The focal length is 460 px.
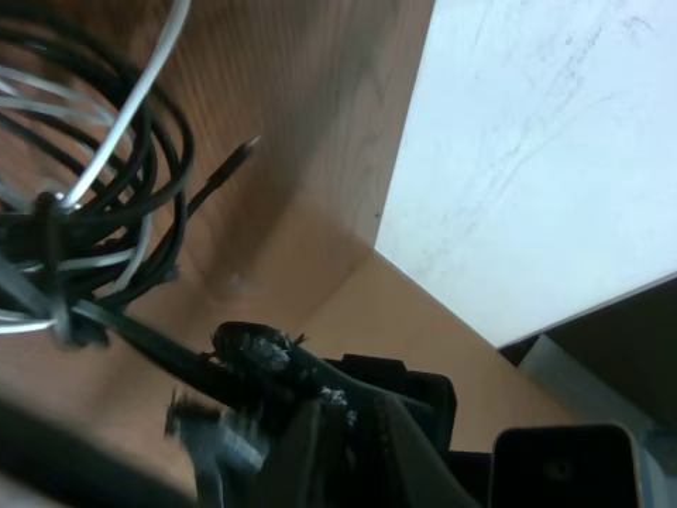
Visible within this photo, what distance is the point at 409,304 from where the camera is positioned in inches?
40.82

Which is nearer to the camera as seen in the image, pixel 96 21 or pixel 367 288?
pixel 96 21

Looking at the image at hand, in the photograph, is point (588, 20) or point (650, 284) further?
point (650, 284)

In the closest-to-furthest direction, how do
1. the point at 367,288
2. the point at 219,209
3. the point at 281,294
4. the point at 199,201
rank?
the point at 199,201 < the point at 219,209 < the point at 281,294 < the point at 367,288

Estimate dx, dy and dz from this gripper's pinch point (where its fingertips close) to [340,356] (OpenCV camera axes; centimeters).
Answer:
(0.5, 18.6, 89.2)

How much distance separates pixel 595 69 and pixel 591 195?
5.95 inches

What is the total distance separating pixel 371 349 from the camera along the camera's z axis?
995 millimetres

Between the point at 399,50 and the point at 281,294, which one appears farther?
the point at 281,294

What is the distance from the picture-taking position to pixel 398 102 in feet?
1.831

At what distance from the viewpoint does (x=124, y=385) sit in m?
0.463

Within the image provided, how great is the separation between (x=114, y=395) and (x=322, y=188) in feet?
1.034

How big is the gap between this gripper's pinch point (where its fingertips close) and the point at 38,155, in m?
0.194

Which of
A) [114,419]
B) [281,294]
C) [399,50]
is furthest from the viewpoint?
[281,294]

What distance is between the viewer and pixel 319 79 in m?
0.369

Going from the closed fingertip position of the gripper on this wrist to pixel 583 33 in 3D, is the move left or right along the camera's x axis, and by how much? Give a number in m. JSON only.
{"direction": "right", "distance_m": 0.194}

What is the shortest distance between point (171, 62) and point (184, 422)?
197 millimetres

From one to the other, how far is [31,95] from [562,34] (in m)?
0.377

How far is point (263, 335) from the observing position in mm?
123

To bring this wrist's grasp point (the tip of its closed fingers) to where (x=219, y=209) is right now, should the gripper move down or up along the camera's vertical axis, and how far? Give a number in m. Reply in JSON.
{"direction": "up", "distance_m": 0.071}

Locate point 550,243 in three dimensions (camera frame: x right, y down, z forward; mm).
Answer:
(277, -14, 592)

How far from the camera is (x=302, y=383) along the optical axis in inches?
4.83

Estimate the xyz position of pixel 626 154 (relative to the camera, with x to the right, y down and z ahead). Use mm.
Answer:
(264, -91, 413)

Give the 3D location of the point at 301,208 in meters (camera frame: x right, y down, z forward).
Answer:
(-0.044, -0.054, 0.539)

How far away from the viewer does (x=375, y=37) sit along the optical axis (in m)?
0.396

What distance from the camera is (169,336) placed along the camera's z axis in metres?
0.485

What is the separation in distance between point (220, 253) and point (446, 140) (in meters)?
0.328

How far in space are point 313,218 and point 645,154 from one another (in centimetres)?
36.9
